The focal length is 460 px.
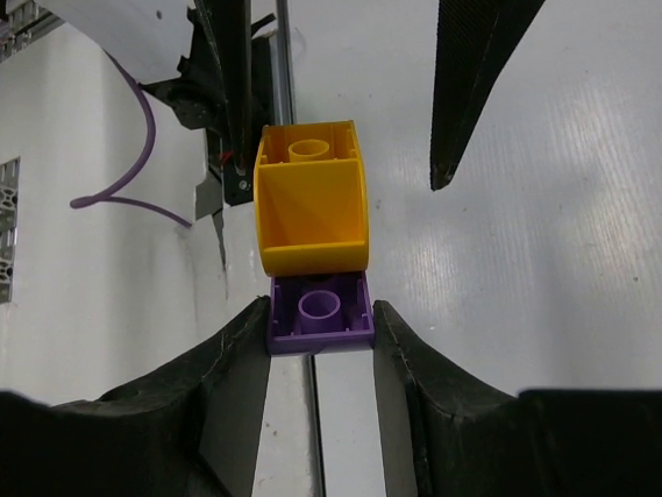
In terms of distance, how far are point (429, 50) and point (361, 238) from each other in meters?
0.384

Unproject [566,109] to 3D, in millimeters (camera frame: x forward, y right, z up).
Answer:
(383, 200, 118)

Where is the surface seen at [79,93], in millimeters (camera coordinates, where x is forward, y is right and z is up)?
(714, -392, 241)

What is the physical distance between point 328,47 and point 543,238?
312mm

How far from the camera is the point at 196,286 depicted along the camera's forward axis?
543mm

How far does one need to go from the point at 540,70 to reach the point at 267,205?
364 millimetres

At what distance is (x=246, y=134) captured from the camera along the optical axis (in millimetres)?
149

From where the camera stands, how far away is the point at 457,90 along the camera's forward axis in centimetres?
14.9

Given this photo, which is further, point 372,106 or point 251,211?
point 251,211

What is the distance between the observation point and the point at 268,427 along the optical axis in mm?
453

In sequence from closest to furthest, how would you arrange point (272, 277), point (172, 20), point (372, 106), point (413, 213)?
point (272, 277) → point (172, 20) → point (413, 213) → point (372, 106)

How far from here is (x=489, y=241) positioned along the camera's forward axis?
393 mm

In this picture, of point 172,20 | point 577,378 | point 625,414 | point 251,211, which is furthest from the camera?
point 251,211

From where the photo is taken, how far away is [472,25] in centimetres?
13.9

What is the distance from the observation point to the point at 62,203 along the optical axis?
27.10 inches

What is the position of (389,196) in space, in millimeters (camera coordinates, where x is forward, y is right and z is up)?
(444, 56, 51)

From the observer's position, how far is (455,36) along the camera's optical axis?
14.9 centimetres

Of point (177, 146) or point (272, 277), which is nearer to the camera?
point (272, 277)

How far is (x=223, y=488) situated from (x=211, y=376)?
2.1 centimetres

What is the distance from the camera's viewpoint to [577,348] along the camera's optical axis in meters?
0.348

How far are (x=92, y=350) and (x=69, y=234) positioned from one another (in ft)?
0.595

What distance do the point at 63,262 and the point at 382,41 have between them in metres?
0.534

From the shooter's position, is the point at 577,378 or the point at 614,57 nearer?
the point at 577,378
